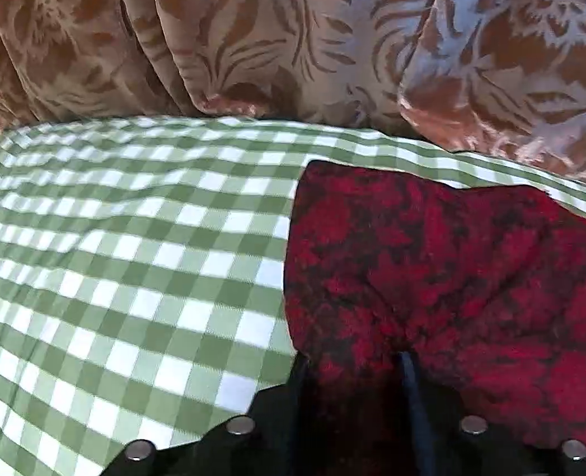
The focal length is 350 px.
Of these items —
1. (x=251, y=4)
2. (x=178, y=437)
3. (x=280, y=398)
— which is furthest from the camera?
(x=251, y=4)

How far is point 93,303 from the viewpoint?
0.157m

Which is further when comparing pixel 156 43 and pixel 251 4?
pixel 156 43

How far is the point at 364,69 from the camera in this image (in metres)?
0.236

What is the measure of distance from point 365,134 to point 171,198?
144mm

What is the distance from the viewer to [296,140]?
0.775 ft

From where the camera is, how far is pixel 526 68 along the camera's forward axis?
0.204 metres

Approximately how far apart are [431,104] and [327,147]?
9.7 cm

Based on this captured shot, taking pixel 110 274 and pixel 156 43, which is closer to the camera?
pixel 110 274

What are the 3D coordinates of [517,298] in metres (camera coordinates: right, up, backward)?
(0.095, -0.024, -0.122)

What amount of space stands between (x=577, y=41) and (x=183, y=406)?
13.19 inches

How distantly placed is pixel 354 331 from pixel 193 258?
0.095m

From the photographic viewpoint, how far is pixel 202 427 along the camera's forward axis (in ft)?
0.380

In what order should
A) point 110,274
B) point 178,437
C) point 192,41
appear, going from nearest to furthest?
point 178,437, point 110,274, point 192,41

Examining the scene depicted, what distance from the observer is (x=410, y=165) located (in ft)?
0.702

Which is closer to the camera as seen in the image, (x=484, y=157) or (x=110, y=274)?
(x=110, y=274)

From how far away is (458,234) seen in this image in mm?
143

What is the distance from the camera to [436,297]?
13.0 cm

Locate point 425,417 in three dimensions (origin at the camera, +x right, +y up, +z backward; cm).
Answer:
(3.1, -4.4, -7.1)

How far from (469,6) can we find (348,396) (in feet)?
0.789

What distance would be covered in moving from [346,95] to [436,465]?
0.264 metres

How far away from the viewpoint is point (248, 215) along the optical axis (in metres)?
0.188

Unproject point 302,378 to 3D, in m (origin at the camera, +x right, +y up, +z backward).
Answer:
(0.002, -0.042, -0.097)
